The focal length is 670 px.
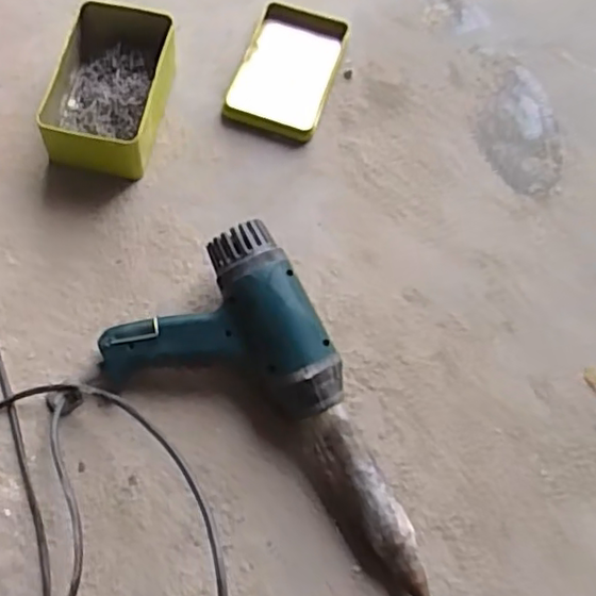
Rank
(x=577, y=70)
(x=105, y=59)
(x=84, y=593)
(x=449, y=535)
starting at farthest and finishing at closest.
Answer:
(x=577, y=70), (x=105, y=59), (x=449, y=535), (x=84, y=593)

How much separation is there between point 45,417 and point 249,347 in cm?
16.7

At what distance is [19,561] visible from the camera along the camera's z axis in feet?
1.526

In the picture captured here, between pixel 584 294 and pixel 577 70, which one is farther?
pixel 577 70

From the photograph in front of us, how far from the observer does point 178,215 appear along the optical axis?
57.9 centimetres

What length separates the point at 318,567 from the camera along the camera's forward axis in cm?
49.8

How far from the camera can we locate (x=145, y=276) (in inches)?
22.01

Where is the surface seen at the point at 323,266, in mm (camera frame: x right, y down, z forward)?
(19, -28, 584)

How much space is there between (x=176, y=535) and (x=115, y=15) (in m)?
0.442

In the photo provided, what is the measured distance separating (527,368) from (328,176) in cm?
22.9

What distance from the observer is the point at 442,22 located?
69.3 cm

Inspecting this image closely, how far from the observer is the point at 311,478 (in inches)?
20.58

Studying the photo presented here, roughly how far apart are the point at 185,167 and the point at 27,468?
0.288m

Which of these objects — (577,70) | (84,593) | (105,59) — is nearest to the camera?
(84,593)

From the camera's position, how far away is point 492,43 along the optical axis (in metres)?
0.695

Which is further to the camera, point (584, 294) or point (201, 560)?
point (584, 294)

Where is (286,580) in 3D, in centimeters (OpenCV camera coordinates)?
(-1.1, 19.8, 49.0)

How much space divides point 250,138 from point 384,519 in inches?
13.39

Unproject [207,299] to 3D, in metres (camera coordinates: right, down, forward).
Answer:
(-0.077, 0.001, 0.556)

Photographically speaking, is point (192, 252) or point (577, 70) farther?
point (577, 70)

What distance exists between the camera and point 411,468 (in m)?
0.536

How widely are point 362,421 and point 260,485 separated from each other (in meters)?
0.093

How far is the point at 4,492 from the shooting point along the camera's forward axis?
480mm
